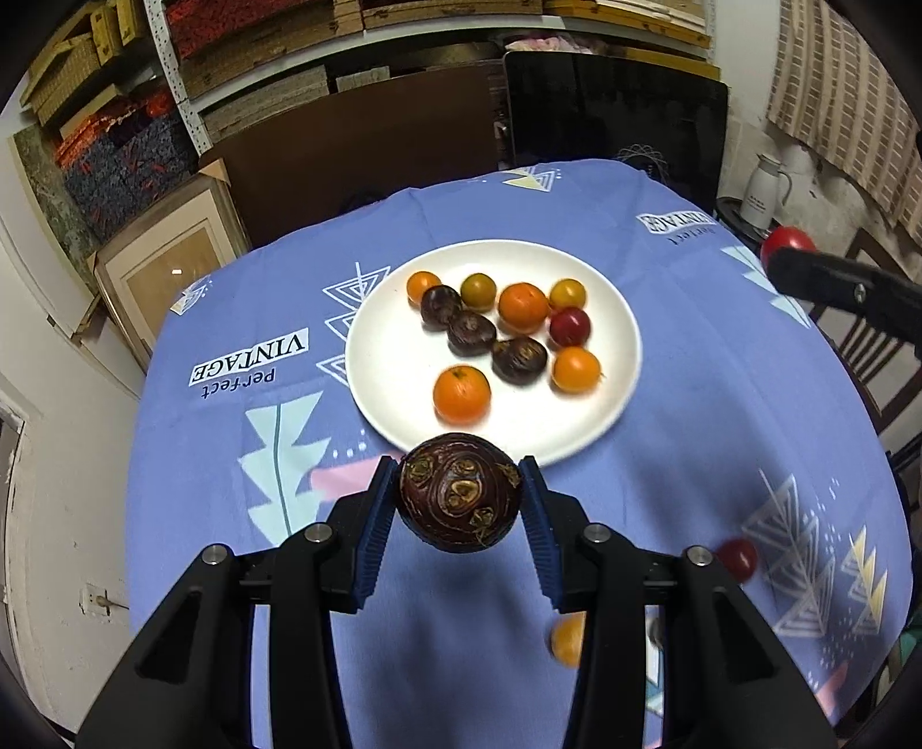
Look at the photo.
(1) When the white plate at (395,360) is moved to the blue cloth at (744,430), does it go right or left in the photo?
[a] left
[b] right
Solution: [b] right
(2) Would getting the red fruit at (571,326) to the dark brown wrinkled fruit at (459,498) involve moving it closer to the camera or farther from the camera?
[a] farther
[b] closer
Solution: [b] closer
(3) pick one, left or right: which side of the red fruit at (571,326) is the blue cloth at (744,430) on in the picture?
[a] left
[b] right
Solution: [b] right
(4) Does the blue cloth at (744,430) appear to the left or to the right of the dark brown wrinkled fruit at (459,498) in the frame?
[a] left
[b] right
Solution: [b] right
